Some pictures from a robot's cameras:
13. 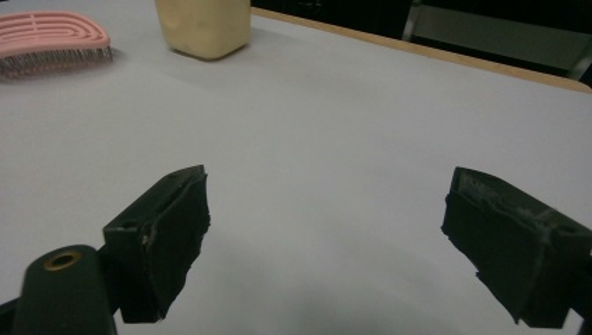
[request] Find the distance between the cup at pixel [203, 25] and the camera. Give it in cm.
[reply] 31.0
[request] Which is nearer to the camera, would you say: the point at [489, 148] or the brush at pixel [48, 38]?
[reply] point at [489, 148]
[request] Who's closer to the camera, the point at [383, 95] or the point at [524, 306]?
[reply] point at [524, 306]
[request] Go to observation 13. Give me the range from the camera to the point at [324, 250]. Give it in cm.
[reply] 17.0
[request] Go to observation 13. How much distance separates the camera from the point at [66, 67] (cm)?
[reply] 31.4
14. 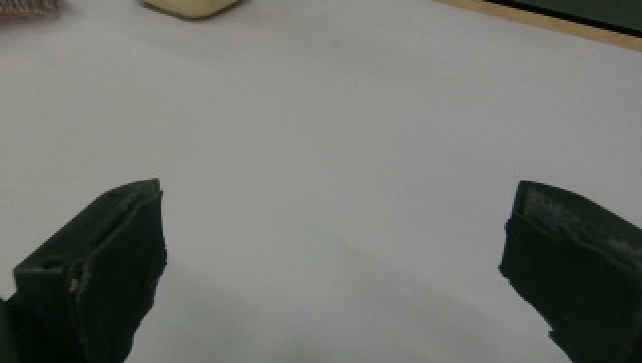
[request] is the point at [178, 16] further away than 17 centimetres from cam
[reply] yes
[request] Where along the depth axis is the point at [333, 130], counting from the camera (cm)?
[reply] 24.3
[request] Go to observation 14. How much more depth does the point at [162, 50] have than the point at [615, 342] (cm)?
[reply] 22.2
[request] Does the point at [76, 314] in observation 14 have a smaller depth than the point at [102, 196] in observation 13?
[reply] yes
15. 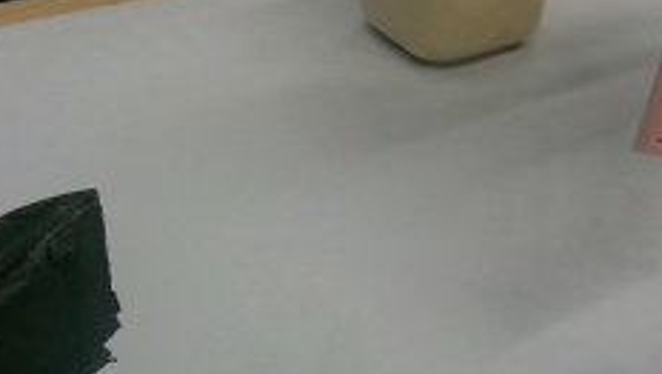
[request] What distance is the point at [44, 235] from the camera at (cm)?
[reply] 7.6
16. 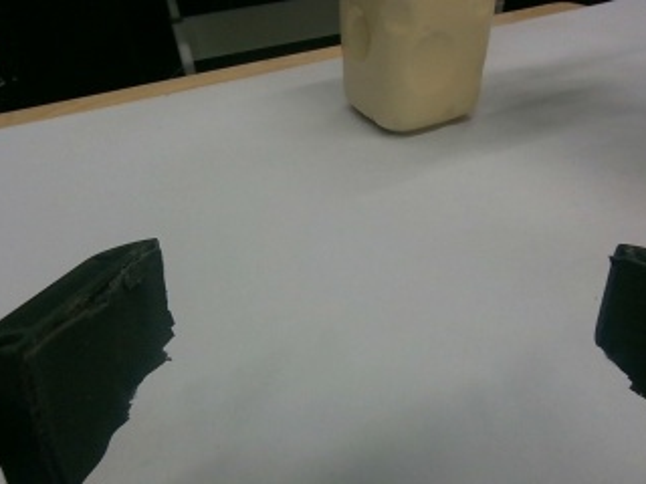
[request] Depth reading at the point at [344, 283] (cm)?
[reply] 20.6
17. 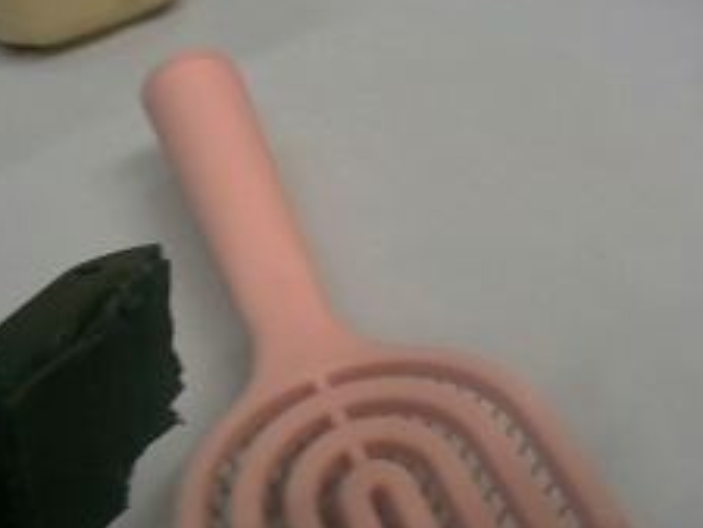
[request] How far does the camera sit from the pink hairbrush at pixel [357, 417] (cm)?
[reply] 14.2
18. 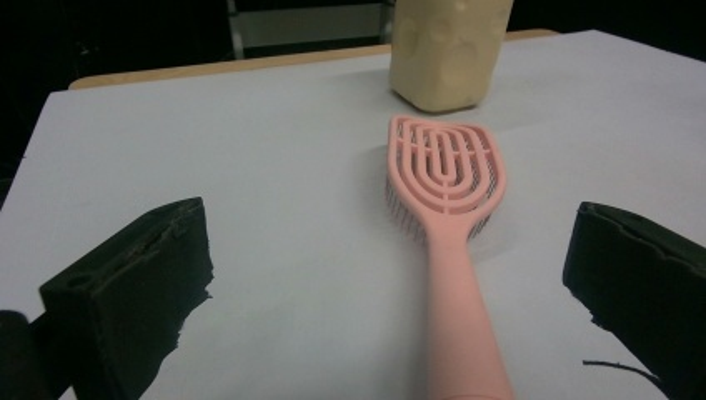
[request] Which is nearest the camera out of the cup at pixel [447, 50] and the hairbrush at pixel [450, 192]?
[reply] hairbrush
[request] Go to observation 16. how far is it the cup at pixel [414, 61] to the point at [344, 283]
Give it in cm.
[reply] 15.5
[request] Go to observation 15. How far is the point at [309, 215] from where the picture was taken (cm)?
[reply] 24.2
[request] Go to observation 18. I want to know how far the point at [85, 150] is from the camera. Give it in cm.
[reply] 28.4
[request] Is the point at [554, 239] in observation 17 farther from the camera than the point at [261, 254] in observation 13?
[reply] yes
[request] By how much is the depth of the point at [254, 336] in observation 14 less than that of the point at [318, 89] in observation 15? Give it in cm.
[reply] 16.5
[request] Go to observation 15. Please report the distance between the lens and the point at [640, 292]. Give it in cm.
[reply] 20.3
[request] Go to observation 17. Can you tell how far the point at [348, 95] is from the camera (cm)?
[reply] 25.3
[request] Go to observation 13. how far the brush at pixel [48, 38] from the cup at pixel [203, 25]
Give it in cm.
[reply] 14.5
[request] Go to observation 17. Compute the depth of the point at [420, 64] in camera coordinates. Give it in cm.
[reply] 26.7
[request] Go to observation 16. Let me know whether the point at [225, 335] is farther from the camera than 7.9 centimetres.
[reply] yes
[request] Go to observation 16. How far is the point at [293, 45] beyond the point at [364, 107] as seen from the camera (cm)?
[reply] 138.5
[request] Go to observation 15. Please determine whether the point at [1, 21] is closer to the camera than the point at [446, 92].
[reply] no
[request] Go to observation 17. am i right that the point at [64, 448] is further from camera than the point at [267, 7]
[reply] no
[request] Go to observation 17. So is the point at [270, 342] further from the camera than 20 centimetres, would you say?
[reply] no
